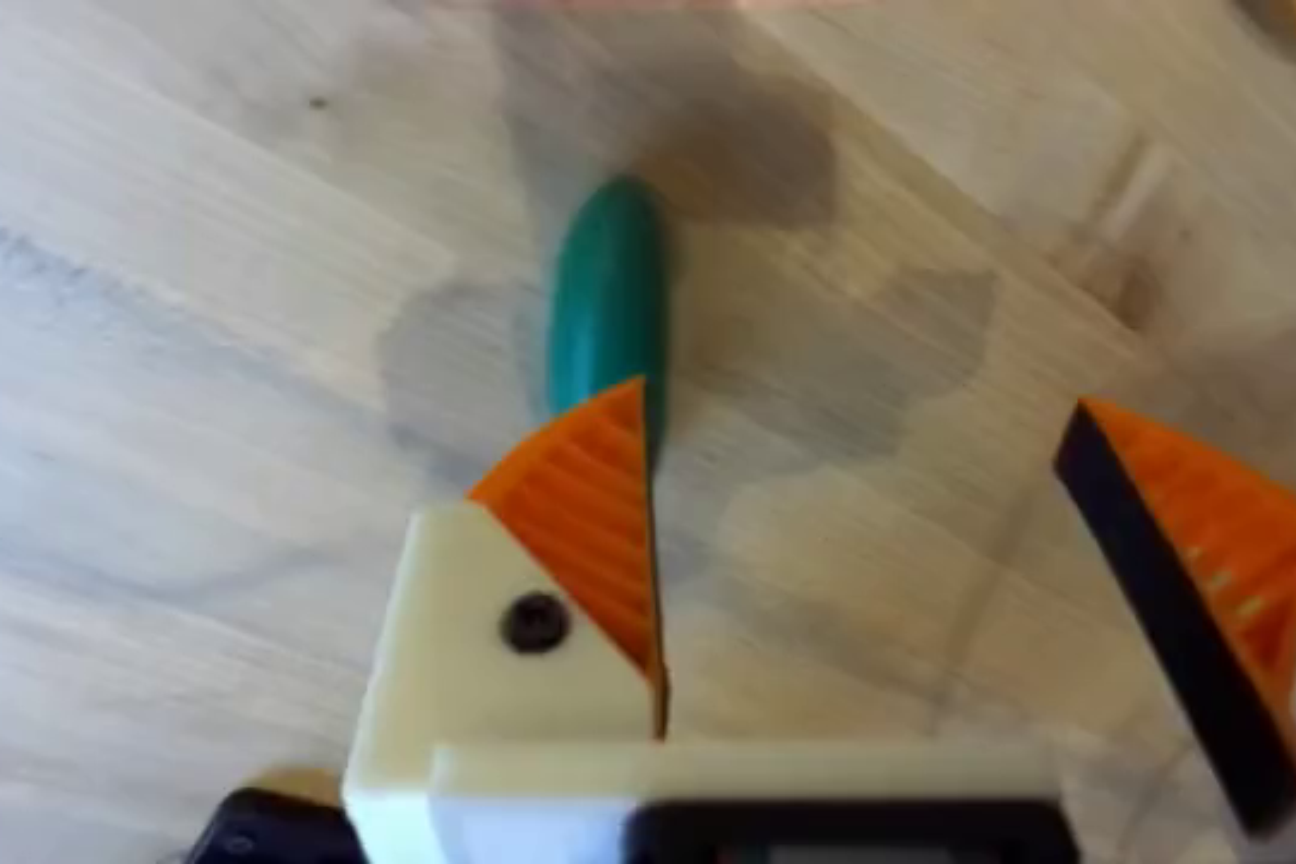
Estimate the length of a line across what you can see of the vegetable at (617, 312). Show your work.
Actual size ≈ 3.2 cm
Opposite edges: (548, 312), (668, 312)
Apparent size = 668 − 548 = 120 px
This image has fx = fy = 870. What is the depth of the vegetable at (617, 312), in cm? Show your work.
Depth = focal length × actual size / apparent size = 870 × 3.2 / 120 = 23.2 cm
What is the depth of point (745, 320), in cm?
26.3
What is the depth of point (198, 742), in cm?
27.2
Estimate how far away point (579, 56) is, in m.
0.228
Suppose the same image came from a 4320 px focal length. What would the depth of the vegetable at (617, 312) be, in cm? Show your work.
Depth = focal length × actual size / apparent size = 4320 × 3.2 / 120 = 115.2 cm
